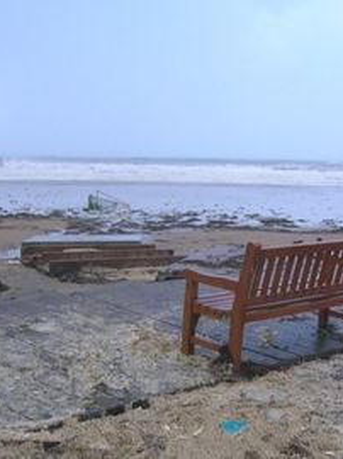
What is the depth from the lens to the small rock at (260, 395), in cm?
506.2
